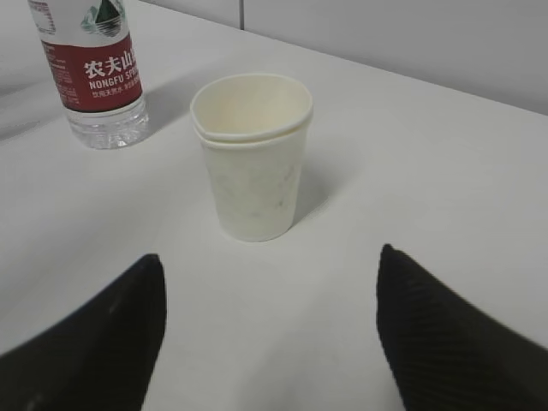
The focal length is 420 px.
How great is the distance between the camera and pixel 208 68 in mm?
498

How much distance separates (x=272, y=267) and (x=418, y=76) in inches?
13.14

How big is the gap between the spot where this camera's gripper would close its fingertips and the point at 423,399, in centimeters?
4.8

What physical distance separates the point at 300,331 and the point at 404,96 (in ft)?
1.00

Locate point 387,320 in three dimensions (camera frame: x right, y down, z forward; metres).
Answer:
(0.030, 0.035, 0.112)

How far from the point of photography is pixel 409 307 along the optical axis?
98 millimetres

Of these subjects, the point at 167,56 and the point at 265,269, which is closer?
the point at 265,269

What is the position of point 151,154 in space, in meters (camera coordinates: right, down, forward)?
(-0.106, -0.030, 0.356)

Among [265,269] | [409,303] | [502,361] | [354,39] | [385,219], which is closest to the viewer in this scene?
[502,361]

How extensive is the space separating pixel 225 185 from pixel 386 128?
20.6 centimetres

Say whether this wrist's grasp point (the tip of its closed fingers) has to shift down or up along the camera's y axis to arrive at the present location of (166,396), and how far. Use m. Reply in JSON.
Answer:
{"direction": "down", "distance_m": 0.072}

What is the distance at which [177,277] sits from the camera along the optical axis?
25.4cm

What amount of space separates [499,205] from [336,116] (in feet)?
0.55

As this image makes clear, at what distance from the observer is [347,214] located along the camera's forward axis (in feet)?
0.98

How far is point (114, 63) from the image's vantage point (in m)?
0.32

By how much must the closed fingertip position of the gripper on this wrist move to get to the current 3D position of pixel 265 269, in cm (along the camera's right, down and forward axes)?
(-0.5, 2.4, 13.8)

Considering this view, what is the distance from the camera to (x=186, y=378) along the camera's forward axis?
0.676 feet

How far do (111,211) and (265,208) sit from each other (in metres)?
0.12

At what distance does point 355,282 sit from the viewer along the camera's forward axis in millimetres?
252

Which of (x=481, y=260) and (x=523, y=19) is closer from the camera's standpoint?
(x=481, y=260)

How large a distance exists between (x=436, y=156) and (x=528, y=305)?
0.15m

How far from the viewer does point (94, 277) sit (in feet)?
0.83

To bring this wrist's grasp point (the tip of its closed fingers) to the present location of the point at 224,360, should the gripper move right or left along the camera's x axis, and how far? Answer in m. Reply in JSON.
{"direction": "left", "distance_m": 0.025}

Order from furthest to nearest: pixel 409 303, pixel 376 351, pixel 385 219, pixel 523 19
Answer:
pixel 523 19
pixel 385 219
pixel 376 351
pixel 409 303

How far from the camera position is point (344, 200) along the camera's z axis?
31.2 centimetres

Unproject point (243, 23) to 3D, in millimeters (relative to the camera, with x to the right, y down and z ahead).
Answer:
(-47, -241, 611)

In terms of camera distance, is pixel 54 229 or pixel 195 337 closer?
pixel 195 337
